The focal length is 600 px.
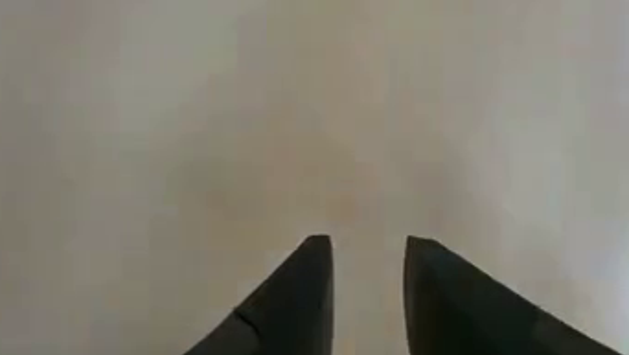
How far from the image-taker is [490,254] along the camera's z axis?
0.706 ft

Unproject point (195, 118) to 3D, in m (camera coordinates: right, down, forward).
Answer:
(-0.036, -0.018, 0.182)

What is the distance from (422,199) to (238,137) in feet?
0.219

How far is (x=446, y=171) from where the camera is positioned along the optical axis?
210 millimetres

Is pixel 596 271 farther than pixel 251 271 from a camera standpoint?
Yes

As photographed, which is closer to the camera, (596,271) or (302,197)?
(302,197)

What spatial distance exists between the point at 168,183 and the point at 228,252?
0.028 m

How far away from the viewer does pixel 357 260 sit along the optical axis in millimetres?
199

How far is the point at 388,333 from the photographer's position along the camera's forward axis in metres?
0.203

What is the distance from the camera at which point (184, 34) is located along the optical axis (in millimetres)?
181

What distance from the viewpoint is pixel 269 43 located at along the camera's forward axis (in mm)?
189

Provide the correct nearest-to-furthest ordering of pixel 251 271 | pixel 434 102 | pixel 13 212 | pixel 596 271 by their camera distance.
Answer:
pixel 13 212 → pixel 251 271 → pixel 434 102 → pixel 596 271

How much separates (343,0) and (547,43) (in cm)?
8.2

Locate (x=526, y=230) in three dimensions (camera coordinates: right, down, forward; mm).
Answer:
(78, 20, 220)

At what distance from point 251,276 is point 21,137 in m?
0.077

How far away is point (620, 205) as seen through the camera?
234 mm

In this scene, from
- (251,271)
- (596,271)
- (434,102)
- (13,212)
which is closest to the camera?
(13,212)

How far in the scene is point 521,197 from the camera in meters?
0.219

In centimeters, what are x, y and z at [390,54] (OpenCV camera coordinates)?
(2.6, -4.2, 20.3)

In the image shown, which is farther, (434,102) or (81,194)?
(434,102)

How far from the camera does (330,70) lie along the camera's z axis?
0.196 m

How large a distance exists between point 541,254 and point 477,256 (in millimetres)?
28

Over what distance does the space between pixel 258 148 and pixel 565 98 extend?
0.121 metres
